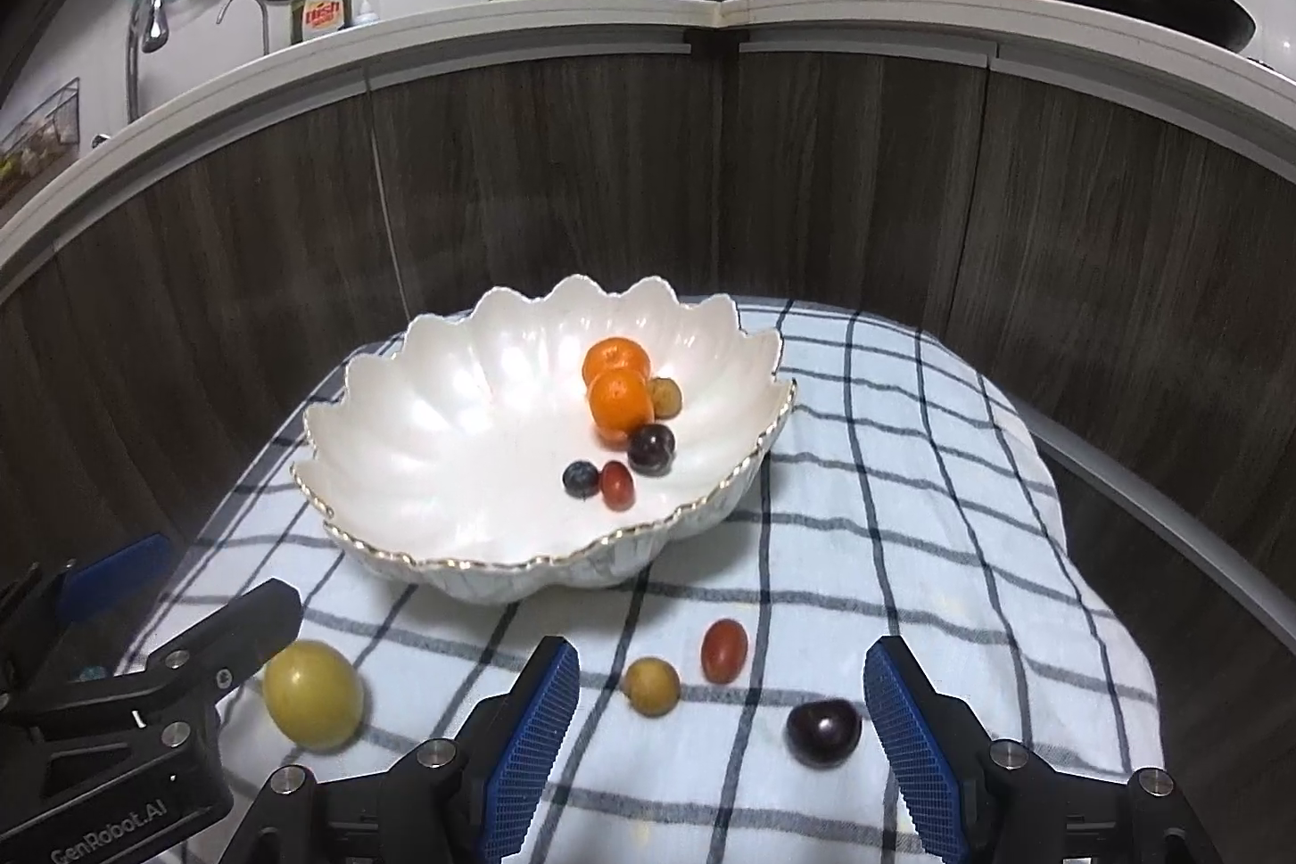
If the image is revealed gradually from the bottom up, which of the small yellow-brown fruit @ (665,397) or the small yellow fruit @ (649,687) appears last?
The small yellow-brown fruit
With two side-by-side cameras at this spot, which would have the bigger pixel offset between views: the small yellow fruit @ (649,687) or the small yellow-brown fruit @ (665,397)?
The small yellow fruit
